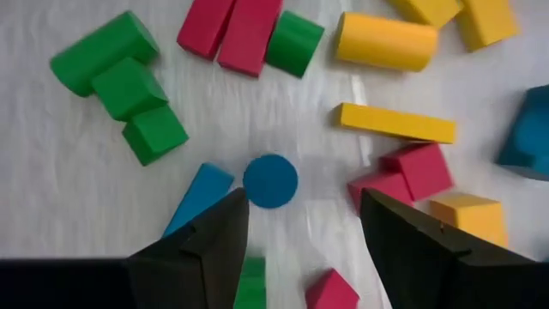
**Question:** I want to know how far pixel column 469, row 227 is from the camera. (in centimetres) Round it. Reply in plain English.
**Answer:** Its depth is about 18 cm.

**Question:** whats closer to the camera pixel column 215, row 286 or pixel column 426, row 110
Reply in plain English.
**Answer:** That's pixel column 215, row 286.

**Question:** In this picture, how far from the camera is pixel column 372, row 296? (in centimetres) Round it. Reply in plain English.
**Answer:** It's roughly 21 cm from the lens.

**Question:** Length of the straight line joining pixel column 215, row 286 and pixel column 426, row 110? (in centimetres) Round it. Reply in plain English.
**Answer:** ~20 cm

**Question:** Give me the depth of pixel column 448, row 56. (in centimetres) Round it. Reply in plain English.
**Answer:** It's about 21 cm away.

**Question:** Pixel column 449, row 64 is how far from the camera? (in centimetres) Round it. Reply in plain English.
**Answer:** It's roughly 21 cm from the lens.

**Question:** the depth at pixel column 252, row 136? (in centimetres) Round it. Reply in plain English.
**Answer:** It's roughly 21 cm from the lens.

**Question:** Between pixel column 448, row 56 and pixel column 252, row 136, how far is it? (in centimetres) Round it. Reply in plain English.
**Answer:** That's roughly 16 cm.

